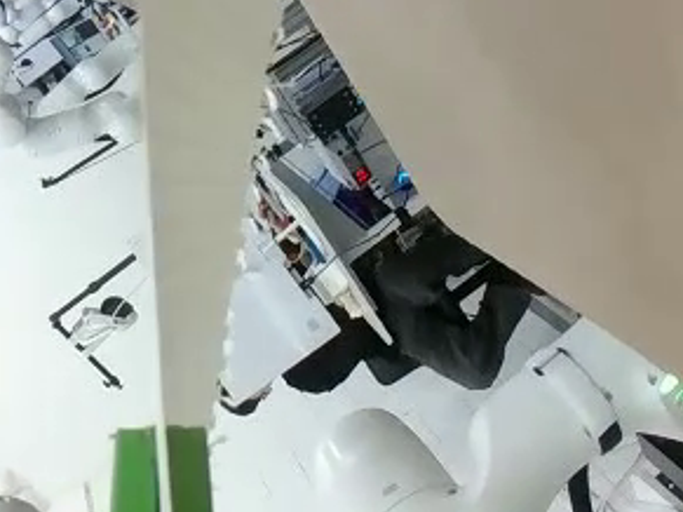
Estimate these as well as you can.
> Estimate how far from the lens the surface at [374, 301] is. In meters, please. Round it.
Around 2.56 meters.
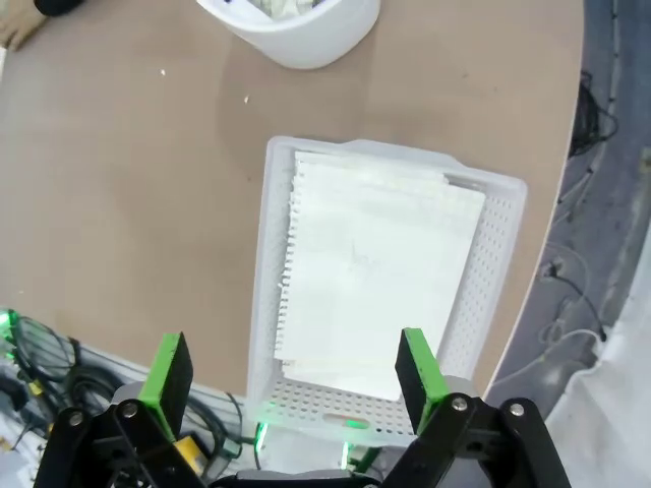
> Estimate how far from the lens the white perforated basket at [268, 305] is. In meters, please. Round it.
Around 0.36 meters.
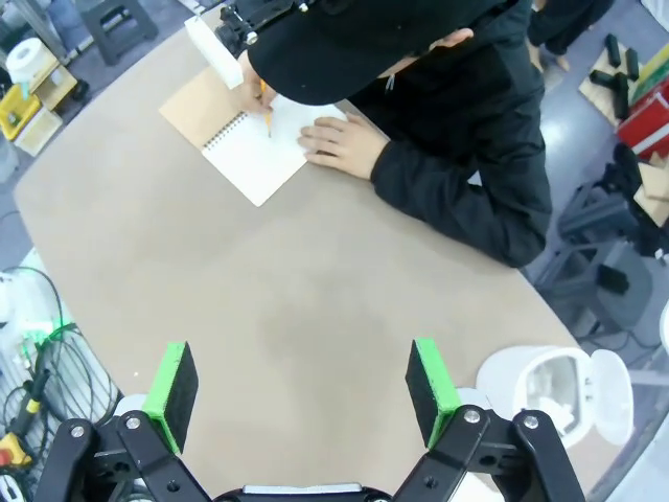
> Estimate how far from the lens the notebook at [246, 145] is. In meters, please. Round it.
Around 0.58 meters.
